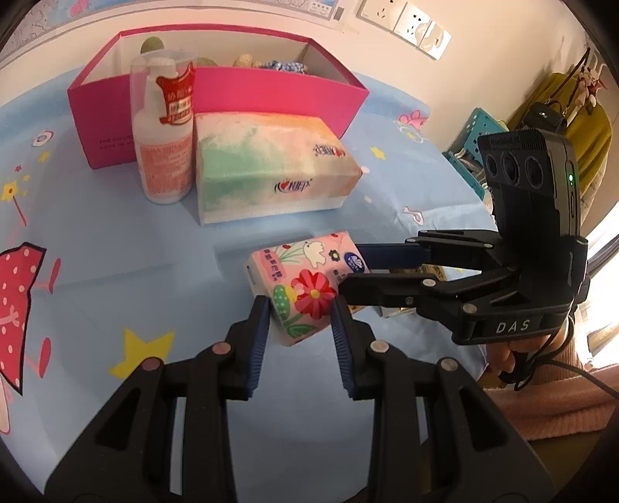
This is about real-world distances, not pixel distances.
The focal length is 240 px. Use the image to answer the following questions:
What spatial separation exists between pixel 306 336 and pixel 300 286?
0.087 ft

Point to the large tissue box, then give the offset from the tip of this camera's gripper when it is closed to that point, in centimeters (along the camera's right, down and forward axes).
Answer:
(270, 163), offset (-2.0, -8.9, 1.8)

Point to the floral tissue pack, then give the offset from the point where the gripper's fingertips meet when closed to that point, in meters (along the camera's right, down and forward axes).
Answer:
(305,288), offset (0.002, -0.012, -0.007)

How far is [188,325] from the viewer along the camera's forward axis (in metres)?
0.13

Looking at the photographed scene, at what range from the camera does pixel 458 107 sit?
1.665 feet

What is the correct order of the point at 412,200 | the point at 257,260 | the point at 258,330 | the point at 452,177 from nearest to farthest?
1. the point at 258,330
2. the point at 257,260
3. the point at 412,200
4. the point at 452,177

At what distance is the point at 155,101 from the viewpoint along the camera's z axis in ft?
0.32

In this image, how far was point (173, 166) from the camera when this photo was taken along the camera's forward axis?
5.59 inches

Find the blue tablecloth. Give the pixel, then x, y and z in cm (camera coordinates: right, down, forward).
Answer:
(115, 240), at (-13.6, -0.4, 13.7)

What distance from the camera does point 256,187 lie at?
0.15 meters

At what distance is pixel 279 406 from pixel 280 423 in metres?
0.01

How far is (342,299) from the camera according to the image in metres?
0.11

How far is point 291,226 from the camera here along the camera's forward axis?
19.3 cm

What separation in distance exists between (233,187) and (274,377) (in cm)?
12.0

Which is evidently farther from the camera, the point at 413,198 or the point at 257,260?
the point at 413,198

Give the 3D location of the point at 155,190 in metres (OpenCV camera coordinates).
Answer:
(-0.109, -0.042, 0.152)

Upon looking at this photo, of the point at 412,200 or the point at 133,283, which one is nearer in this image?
the point at 133,283

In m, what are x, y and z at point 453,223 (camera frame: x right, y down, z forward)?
(0.210, -0.030, 0.279)

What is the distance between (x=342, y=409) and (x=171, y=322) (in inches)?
4.78

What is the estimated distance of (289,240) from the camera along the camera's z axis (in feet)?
0.61

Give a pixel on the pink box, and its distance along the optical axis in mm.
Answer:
[217,101], 158 mm
